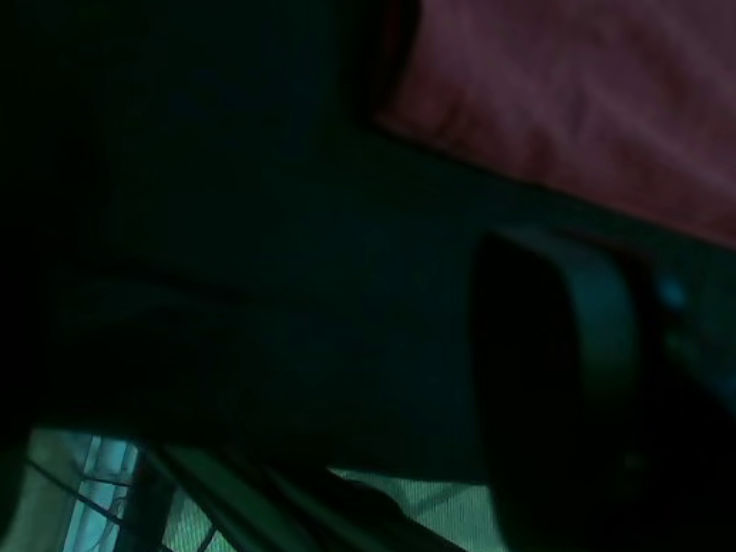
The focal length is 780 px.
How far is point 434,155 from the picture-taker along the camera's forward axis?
0.18 metres

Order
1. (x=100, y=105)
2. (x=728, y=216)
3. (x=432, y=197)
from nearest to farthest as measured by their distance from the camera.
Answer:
(x=100, y=105) → (x=432, y=197) → (x=728, y=216)

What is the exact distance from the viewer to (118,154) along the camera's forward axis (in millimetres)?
138

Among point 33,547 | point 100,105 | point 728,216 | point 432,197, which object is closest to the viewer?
point 100,105

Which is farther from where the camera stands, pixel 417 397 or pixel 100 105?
pixel 417 397

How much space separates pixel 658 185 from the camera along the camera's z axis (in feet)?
0.70

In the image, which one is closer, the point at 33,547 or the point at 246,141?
the point at 246,141

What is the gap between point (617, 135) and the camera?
0.20 metres

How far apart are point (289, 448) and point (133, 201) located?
0.204 ft

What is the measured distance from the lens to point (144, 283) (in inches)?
5.62

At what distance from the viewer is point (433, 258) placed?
0.588ft

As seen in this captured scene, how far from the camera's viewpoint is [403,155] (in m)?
0.17

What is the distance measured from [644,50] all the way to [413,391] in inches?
4.15

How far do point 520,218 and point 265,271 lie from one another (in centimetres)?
6.8

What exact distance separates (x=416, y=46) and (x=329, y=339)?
65 mm

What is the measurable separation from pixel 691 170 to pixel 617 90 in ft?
0.12

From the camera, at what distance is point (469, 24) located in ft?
0.58

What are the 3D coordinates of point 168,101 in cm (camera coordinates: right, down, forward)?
(-3.7, -3.2, 14.2)

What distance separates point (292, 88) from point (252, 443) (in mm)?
73

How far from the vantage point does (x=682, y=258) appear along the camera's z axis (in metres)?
0.23

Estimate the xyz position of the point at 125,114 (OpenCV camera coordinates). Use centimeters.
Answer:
(-4.4, -2.9, 13.8)

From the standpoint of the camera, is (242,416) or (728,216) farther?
(728,216)

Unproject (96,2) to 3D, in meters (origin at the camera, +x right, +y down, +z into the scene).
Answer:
(-0.048, -0.048, 0.133)
